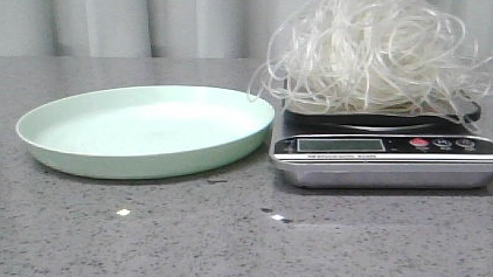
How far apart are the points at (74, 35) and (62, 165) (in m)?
0.541
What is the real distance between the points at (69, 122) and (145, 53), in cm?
34.2
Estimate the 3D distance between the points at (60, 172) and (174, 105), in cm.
16.4
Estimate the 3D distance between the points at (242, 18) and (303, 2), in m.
0.096
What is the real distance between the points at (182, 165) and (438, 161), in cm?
15.6
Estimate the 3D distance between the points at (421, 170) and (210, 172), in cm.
13.4
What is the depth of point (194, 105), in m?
0.510
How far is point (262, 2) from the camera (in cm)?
81.3
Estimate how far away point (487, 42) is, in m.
0.804
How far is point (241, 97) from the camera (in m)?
0.491
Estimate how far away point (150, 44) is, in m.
0.795
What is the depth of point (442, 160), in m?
0.342
